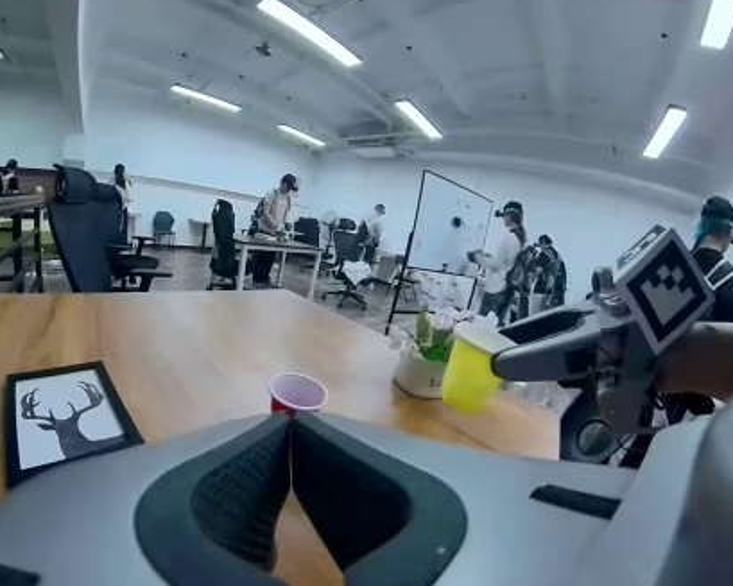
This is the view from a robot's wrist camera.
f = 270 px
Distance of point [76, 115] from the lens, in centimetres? 180.4 centimetres
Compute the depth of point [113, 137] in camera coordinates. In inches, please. 117.7 inches
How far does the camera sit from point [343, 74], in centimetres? 349.3 centimetres
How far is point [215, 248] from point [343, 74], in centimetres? 332.2 centimetres
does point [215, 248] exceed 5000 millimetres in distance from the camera no
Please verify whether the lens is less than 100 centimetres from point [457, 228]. no
